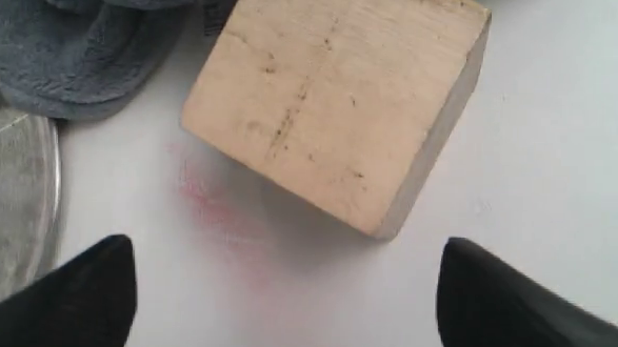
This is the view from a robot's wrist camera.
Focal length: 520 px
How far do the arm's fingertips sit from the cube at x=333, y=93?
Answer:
0.072m.
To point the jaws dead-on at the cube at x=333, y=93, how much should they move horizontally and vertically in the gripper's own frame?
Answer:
0.016m to the right; 0.034m up.
